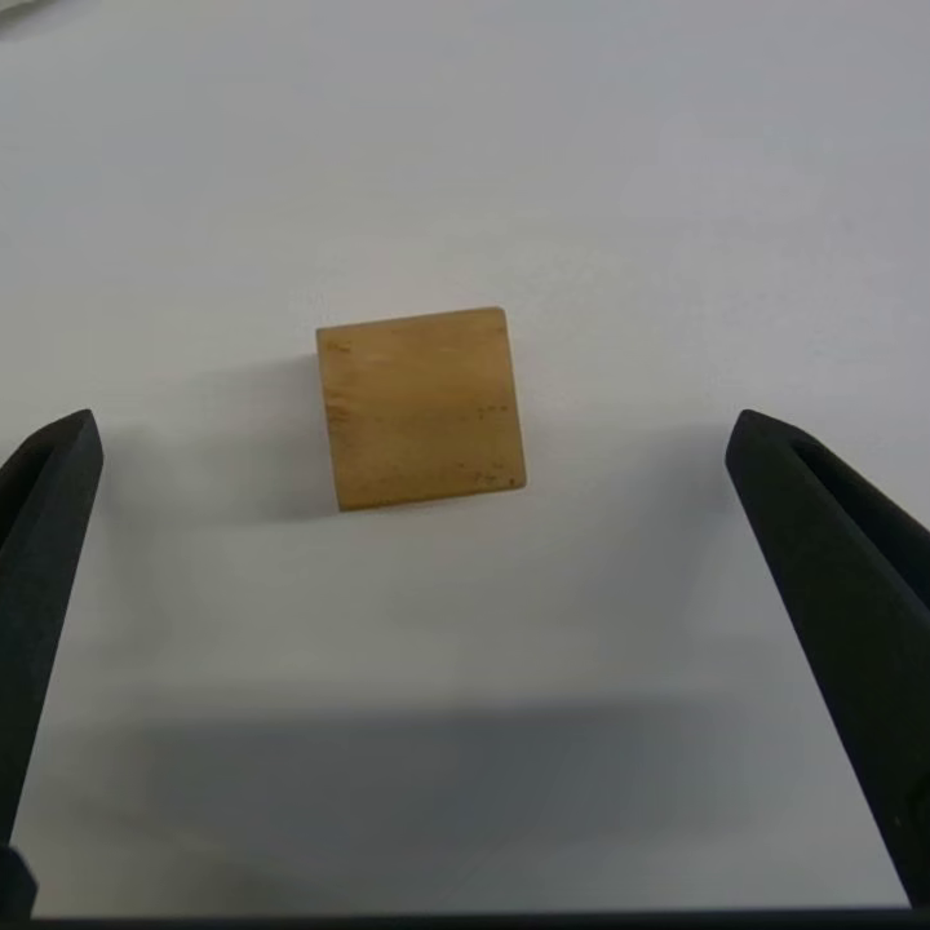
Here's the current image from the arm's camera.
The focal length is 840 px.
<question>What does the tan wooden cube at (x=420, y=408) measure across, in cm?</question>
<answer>2.8 cm</answer>
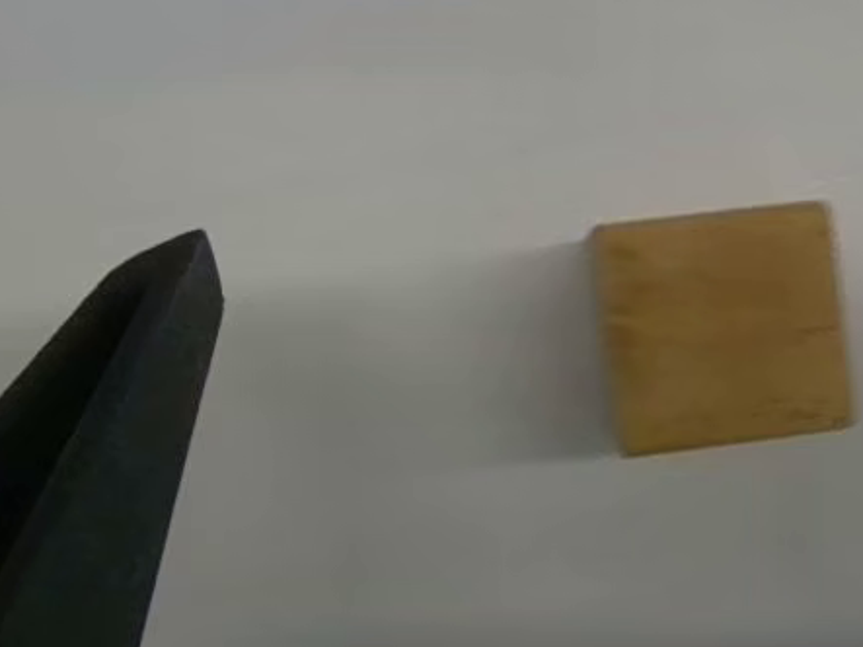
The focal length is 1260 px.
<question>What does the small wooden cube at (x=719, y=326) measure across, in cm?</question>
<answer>2.9 cm</answer>
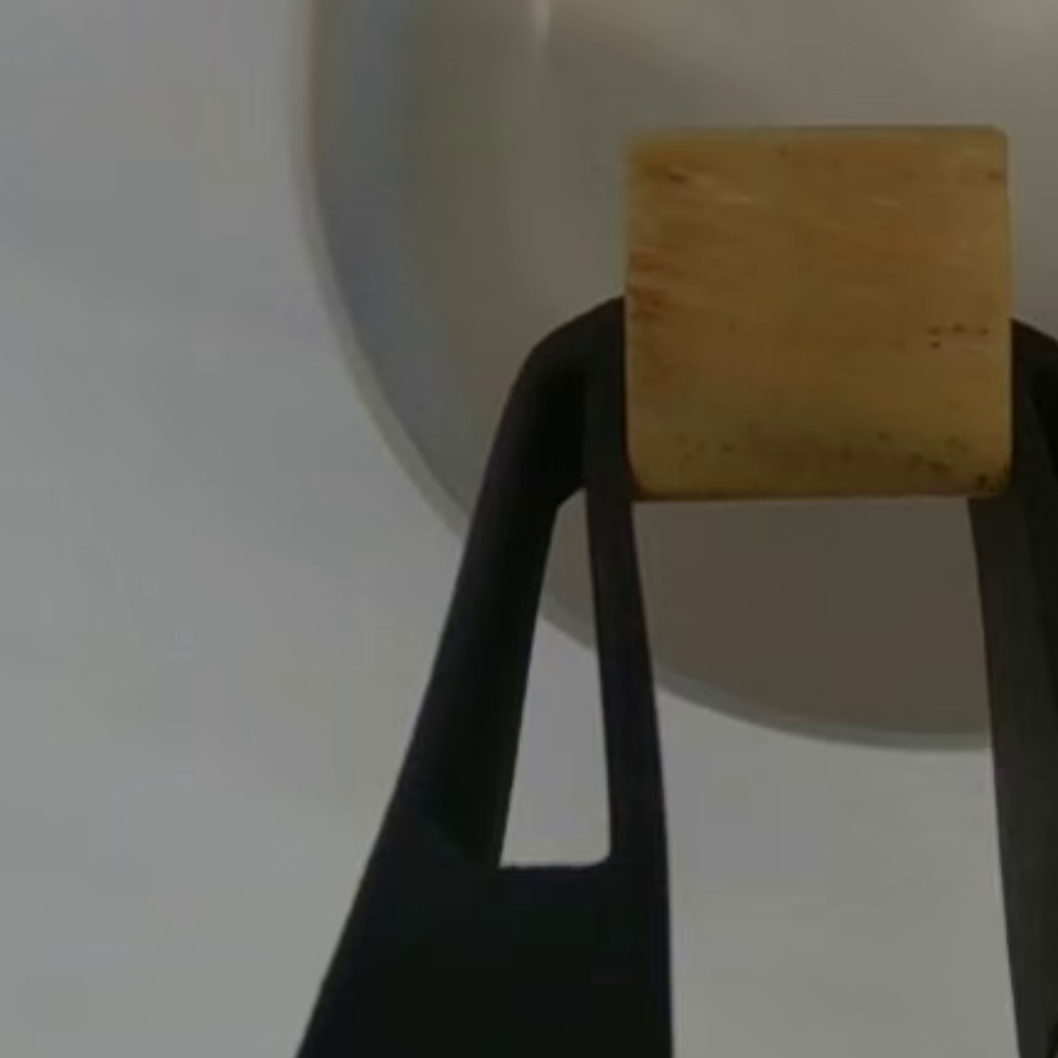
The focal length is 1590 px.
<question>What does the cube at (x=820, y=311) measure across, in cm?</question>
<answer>2.7 cm</answer>
